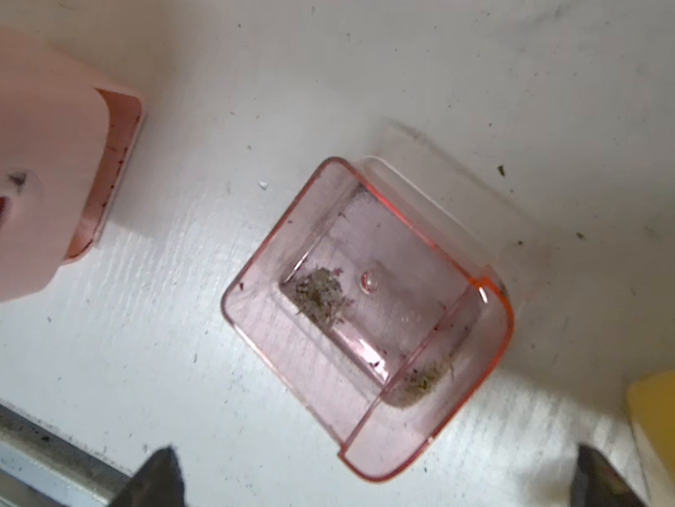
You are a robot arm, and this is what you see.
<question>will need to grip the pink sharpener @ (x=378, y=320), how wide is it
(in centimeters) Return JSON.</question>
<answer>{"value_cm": 7.3}</answer>
